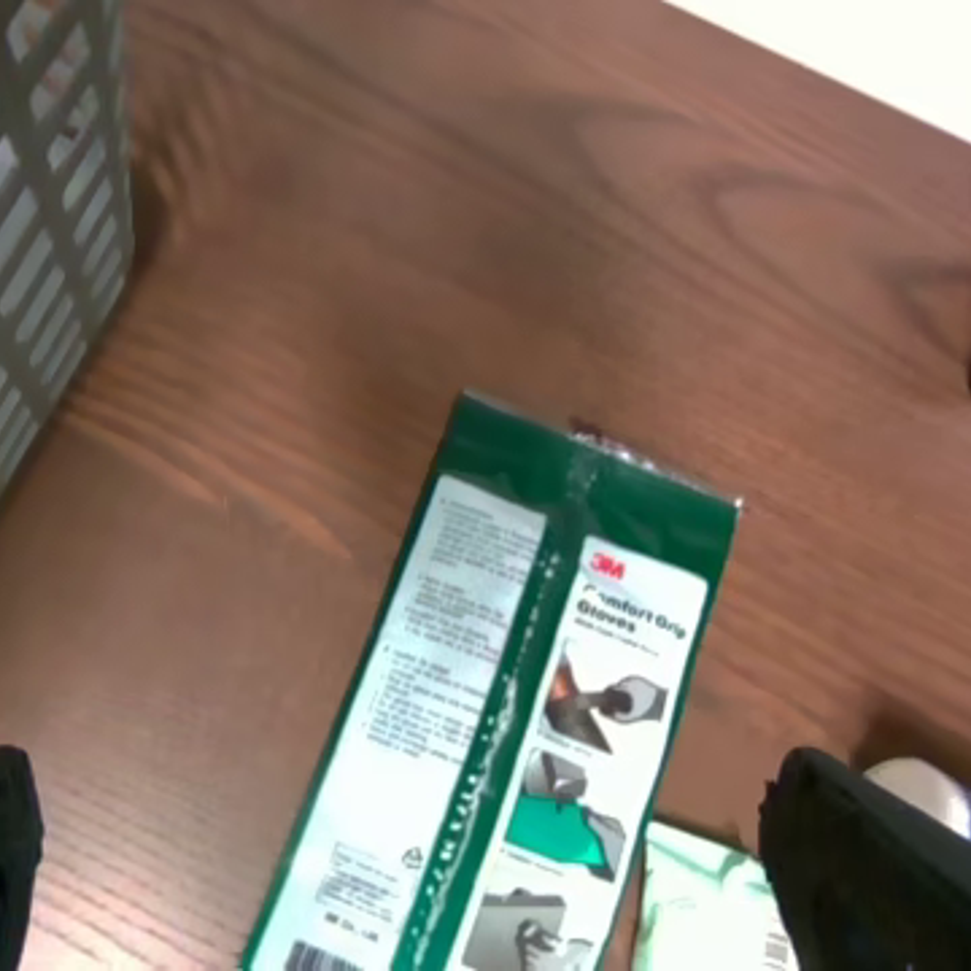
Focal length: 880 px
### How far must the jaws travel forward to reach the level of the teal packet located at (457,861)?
17.3 cm

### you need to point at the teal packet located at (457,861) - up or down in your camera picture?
Down

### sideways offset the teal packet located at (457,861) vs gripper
Right: 2.2 cm

